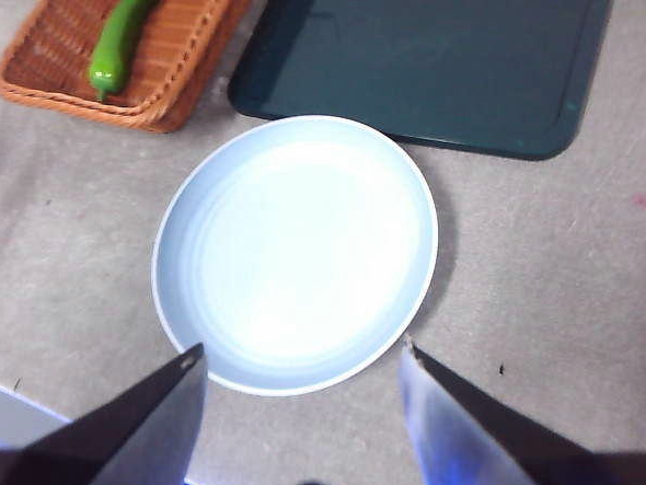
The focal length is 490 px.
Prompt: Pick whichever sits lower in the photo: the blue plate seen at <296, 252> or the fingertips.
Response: the fingertips

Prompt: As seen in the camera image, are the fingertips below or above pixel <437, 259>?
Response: below

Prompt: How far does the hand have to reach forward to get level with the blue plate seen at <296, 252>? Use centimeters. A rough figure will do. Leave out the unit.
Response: 23

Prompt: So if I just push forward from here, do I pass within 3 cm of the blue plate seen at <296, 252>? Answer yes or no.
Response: no

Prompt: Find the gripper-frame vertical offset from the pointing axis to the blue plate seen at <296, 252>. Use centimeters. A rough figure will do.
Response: 5 down

